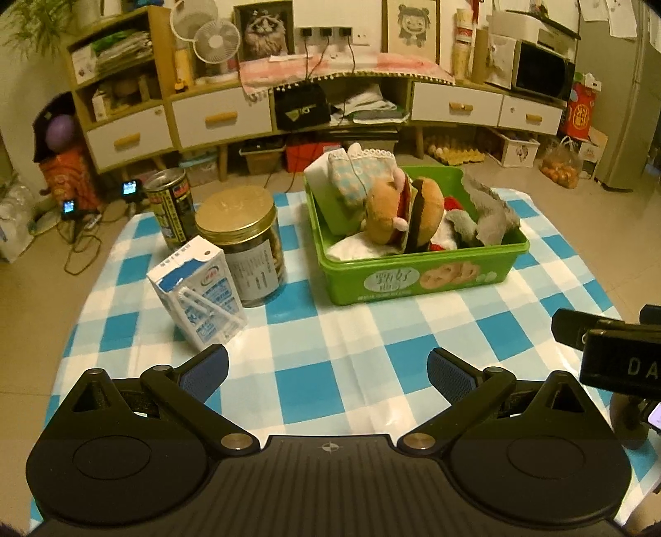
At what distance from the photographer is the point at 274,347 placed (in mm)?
305

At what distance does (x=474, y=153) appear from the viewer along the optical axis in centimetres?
134.3

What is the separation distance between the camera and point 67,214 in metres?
0.933

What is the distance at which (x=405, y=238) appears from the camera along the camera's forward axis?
11.11 inches

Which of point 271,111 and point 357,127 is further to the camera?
point 357,127

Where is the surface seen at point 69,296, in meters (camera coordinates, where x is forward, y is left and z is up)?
(0.772, 0.881, -0.058)

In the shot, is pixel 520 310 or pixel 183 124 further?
pixel 183 124

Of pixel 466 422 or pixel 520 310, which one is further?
pixel 520 310

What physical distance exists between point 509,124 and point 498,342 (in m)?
1.388

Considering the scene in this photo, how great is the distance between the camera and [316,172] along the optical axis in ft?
1.181

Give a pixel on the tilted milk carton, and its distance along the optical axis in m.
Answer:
(198,289), 0.251 m

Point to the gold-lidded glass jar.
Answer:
[244, 248]

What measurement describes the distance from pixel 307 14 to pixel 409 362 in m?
1.386

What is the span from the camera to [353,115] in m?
1.078

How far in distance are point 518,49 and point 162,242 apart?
59.48 inches

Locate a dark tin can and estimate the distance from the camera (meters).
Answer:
[170,207], 0.313 meters

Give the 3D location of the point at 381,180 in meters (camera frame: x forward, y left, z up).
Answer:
(0.291, -0.051, 0.097)

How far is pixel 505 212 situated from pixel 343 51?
116.2 cm

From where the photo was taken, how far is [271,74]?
3.046ft

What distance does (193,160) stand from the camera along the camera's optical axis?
1.108 metres

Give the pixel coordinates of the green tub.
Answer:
(417, 277)
